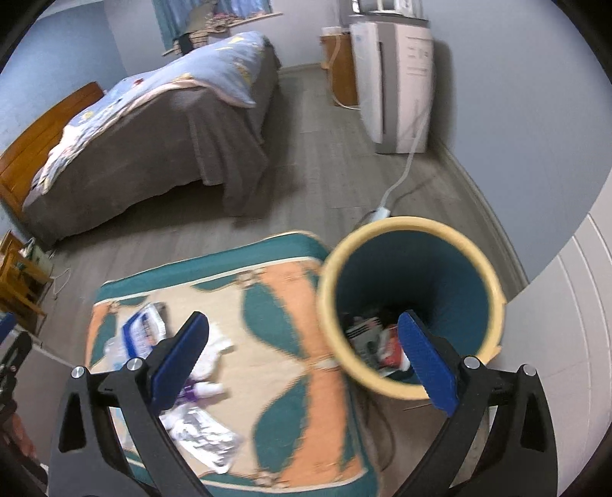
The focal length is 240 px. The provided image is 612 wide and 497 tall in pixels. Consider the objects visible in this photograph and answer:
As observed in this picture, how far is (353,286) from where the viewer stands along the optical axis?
38.6 cm

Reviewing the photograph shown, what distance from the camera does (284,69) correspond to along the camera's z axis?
92.38 inches

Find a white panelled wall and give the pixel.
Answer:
[566,325]

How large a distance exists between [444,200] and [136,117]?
1105 millimetres

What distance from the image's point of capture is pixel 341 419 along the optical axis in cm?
22.2

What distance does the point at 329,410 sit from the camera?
228 mm

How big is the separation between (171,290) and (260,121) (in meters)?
0.990

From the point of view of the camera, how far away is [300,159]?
96.7cm

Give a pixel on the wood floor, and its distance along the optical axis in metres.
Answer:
(318,168), 0.906 metres

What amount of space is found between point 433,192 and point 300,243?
61.5cm

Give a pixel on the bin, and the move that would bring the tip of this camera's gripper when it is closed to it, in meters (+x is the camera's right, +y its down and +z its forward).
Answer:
(406,229), offset (0.159, -0.068, 0.212)

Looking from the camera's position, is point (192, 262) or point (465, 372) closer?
point (465, 372)

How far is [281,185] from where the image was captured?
876 mm

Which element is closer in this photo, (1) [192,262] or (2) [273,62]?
(1) [192,262]

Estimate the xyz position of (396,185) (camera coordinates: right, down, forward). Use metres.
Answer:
(0.334, -0.233, 0.774)

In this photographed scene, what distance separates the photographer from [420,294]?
428 millimetres

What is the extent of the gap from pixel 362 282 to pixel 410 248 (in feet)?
0.340

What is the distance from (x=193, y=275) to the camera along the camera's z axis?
37.8 centimetres

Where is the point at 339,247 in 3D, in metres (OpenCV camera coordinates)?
(0.051, -0.004, 0.327)

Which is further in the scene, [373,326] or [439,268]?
[373,326]
